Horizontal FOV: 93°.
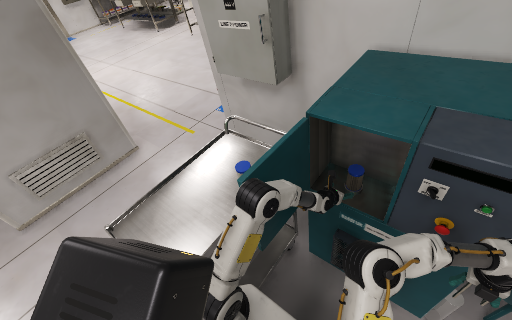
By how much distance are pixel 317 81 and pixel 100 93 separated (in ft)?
6.836

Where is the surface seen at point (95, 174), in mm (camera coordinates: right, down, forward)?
(-1709, 154, 2594)

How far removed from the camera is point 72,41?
24.920 feet

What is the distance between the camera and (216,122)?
3027mm

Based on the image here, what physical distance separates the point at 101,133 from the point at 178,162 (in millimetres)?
824

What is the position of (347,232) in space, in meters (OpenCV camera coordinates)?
(0.448, 0.355, 1.192)

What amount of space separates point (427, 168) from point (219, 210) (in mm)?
739

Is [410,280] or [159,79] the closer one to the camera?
[410,280]

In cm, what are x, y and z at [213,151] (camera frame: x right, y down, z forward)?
(-22.4, -4.5, 128.6)

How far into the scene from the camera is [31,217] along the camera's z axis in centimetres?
227.7

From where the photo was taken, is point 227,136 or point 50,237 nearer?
point 227,136

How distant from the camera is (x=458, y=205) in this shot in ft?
2.389

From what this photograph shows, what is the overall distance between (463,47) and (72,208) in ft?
10.120

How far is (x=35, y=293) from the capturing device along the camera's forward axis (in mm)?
1786

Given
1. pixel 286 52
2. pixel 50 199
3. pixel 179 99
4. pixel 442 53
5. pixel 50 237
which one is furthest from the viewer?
pixel 179 99

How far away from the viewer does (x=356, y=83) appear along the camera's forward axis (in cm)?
95.5

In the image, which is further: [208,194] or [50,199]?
[50,199]

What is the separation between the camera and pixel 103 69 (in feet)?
17.001

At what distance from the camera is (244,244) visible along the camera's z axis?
1.824 feet

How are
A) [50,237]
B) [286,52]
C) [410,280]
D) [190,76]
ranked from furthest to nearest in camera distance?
1. [190,76]
2. [50,237]
3. [286,52]
4. [410,280]

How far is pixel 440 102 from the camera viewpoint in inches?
31.09

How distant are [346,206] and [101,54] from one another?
7097 millimetres

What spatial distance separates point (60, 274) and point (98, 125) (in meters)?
2.756
